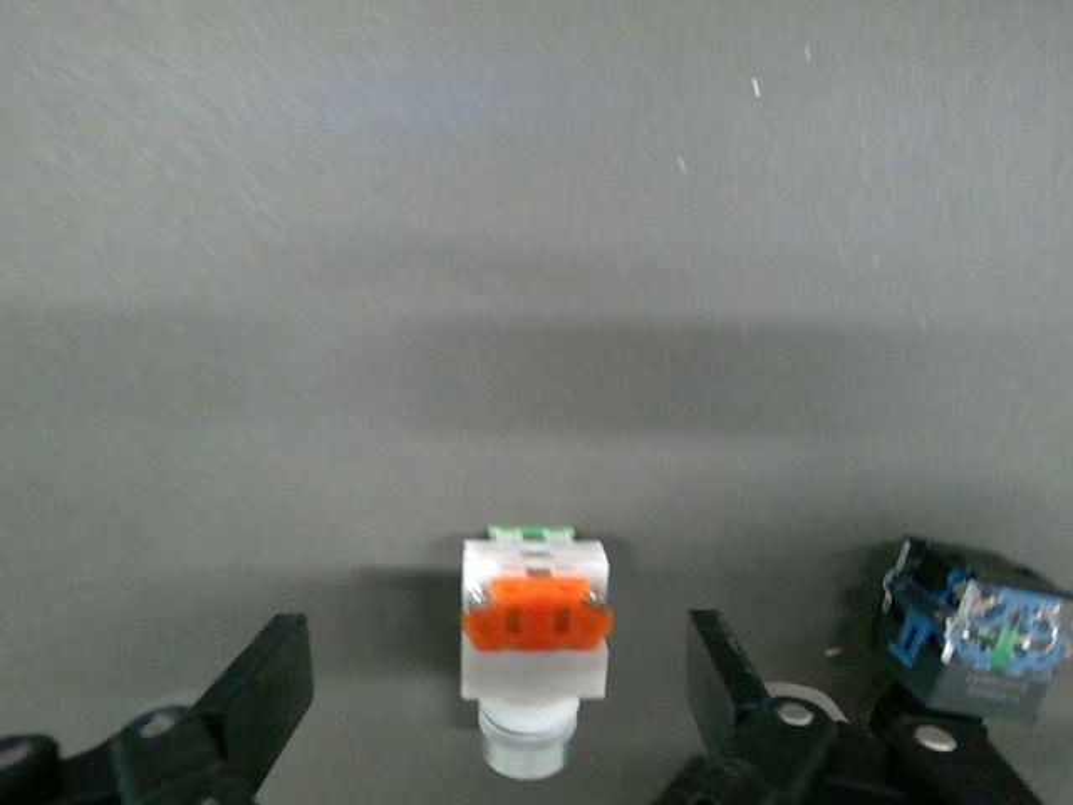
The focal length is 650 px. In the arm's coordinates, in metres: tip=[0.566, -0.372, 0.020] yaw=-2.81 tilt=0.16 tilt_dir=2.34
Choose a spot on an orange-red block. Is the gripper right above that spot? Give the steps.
Orange-red block: pixel (533, 646)
Going straight down, the gripper lands at: (500, 655)
Error right in the picture ≈ 0.009 m
Error up in the picture ≈ 0.007 m
Picture right, in the arm's axes = (cos(yaw), sin(yaw)) = (cos(-2.81), sin(-2.81)) = (-0.946, -0.326)
Picture up, in the arm's axes = (-sin(yaw), cos(yaw)) = (0.326, -0.946)
Move = error right * picture right + error up * picture up = 0.009 * (-0.946, -0.326) + 0.007 * (0.326, -0.946) = (-0.006, -0.010) m
Goal = tip + move = (0.566, -0.372) + (-0.006, -0.010) = (0.560, -0.382) m
Length of the move = sqrt((-0.006)^2 + (-0.010)^2) = 0.012 m
Lined up (within 0.02 m)? 0.012 < 0.02, so yes
